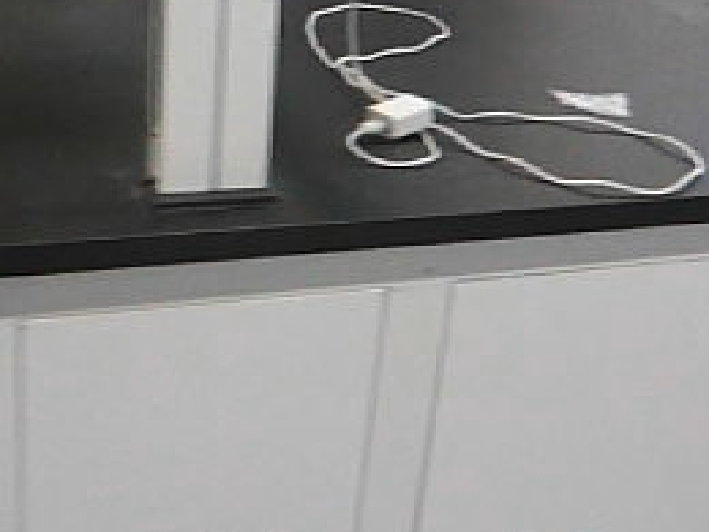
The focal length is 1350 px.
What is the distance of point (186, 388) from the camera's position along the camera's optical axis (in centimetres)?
103.1

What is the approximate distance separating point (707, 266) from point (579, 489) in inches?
9.42

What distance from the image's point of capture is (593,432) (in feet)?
3.940

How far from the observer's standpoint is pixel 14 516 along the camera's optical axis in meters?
1.029

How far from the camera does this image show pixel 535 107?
4.223ft

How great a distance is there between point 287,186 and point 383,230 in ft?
0.299

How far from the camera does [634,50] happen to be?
4.975 feet

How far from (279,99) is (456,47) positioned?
0.972 ft

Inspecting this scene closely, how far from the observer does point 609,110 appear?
1.296 meters

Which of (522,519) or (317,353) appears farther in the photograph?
(522,519)

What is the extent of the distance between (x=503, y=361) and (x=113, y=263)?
353 mm

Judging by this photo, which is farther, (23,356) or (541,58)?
(541,58)

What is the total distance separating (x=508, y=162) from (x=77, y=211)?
376mm

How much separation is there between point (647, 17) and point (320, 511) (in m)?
0.829

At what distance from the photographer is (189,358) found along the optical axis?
1.021 metres

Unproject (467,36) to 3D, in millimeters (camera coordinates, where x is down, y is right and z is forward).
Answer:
(-255, 127, 1500)

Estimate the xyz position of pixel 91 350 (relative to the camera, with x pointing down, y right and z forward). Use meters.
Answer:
(0.062, -0.192, 0.988)

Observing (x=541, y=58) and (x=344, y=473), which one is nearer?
(x=344, y=473)

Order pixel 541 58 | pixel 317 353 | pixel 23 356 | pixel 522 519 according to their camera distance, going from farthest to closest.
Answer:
pixel 541 58, pixel 522 519, pixel 317 353, pixel 23 356

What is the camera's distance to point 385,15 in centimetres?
154.9

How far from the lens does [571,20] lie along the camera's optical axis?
5.311 ft

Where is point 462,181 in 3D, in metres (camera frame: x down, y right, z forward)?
(-0.069, 0.088, 1.093)

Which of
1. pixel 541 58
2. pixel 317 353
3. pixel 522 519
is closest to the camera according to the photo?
pixel 317 353
